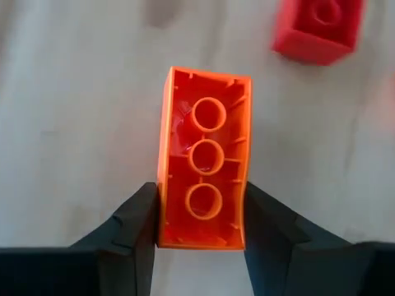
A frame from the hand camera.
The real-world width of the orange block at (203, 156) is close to 3.2 cm.
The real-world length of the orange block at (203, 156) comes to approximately 6.2 cm.
